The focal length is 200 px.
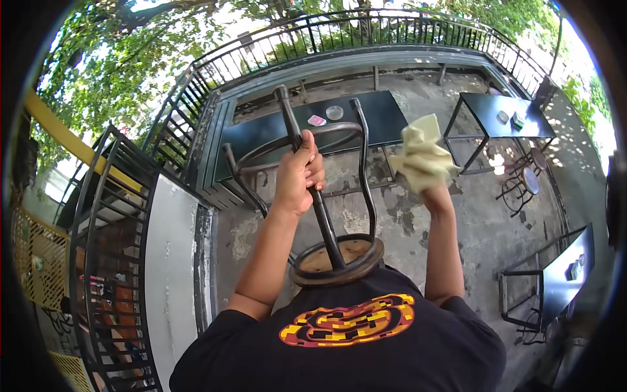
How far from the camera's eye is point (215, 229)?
174.9cm

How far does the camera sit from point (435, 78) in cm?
189.2

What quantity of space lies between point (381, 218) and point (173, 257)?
1607mm

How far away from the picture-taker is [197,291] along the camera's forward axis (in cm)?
133.9

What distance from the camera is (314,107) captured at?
2054 millimetres

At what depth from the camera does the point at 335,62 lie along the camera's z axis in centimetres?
196.2

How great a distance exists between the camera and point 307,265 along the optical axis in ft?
1.690

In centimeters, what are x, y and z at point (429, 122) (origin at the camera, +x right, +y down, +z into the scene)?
(24.7, -16.6, 35.7)

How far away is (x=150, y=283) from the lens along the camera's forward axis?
32.87 inches

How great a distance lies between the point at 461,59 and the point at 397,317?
3004 millimetres

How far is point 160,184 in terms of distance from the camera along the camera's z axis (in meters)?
1.099

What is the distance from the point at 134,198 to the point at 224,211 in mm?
927

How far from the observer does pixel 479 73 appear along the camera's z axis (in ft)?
5.632

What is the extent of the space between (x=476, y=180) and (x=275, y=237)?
1923 millimetres

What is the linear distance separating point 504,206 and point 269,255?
2058 millimetres

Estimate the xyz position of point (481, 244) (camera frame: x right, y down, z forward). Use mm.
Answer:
(1419, 382, 1241)

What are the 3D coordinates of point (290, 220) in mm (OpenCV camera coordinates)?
(-40, 35, 335)

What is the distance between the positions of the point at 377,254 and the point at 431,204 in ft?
0.553
